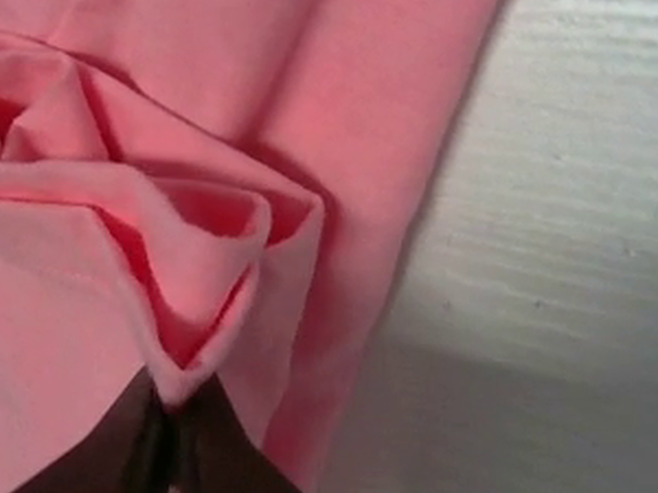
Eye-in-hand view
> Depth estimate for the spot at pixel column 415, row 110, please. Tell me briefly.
0.15 meters.
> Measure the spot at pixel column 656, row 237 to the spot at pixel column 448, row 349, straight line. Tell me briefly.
About 0.04 meters, straight-line.
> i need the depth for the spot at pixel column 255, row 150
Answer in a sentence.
It's about 0.16 meters away.
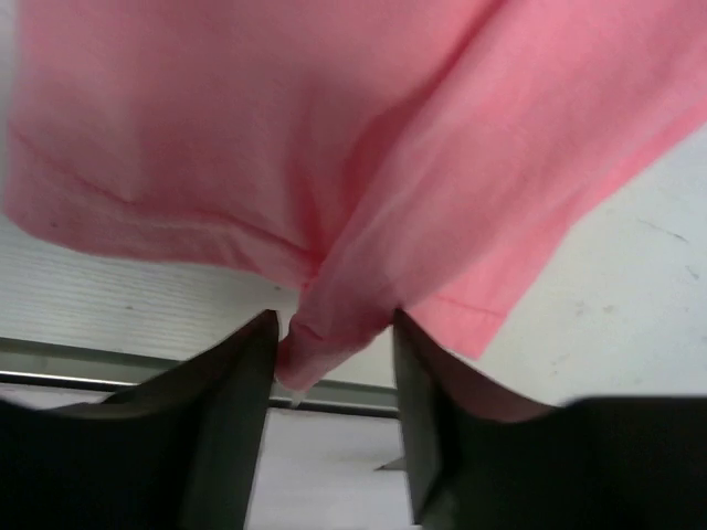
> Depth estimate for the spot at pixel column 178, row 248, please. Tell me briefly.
0.14 meters.
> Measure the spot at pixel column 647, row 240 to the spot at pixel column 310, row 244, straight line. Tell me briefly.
About 0.15 meters, straight-line.
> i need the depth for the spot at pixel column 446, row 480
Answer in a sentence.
It's about 0.07 meters away.
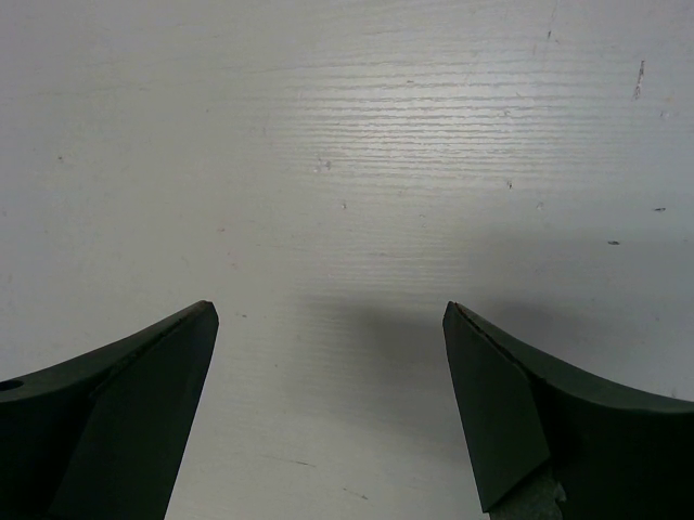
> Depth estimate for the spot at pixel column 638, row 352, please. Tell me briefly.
0.19 meters.
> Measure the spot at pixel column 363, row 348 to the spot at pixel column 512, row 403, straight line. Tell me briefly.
About 0.15 meters, straight-line.
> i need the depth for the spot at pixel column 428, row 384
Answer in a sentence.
It's about 0.22 meters away.
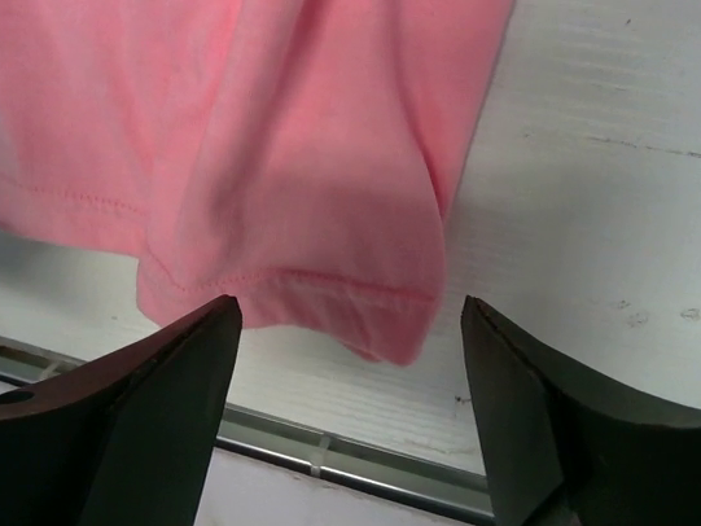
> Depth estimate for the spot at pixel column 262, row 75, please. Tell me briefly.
0.14 meters.
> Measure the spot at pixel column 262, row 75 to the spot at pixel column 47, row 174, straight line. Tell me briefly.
About 0.10 meters, straight-line.
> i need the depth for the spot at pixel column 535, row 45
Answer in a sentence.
It's about 0.13 meters away.
